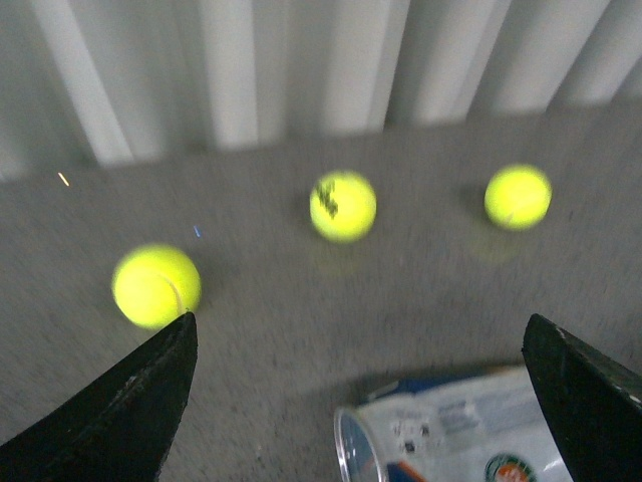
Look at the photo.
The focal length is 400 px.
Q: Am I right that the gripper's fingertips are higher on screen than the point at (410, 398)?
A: Yes.
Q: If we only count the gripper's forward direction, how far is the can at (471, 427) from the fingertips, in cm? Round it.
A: 8 centimeters.
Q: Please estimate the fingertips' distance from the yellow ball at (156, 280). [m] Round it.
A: That's about 0.24 meters.
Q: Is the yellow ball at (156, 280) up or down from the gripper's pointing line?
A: Move the gripper down.
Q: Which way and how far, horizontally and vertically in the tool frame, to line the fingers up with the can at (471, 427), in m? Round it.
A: The gripper should go 0.09 meters to the right and 0.15 meters down.
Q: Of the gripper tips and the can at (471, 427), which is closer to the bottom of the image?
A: The can at (471, 427) is closer to the bottom edge than the gripper tips.
